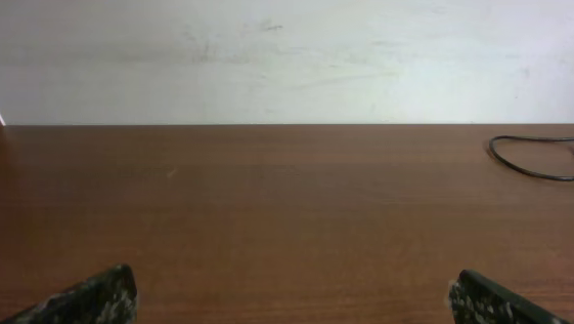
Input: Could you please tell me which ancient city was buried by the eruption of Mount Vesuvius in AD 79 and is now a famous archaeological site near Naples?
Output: The city was Pompeii.
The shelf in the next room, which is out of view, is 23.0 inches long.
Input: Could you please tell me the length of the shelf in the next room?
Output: The shelf in the next room is 23.0 inches long.
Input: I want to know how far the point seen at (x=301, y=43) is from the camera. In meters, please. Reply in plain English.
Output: The point seen at (x=301, y=43) lies at roughly 0.564 m from the camera.
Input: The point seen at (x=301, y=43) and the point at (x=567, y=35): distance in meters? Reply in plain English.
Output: The straight-line distance between the point seen at (x=301, y=43) and the point at (x=567, y=35) is 0.451 m.
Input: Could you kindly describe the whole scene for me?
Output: A smooth brown surface fills most of the view, with a pale, slightly marked wall behind it. A thin black cable curves in from the right side. Dark, speckled gripper fingers poke in at the two lower corners.
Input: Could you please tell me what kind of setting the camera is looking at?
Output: A bare brown tabletop
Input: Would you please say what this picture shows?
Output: The picture shows a mostly empty brown surface with a pale wall behind it, a thin black cable at the right, and two dark gripper fingers at the bottom corners.
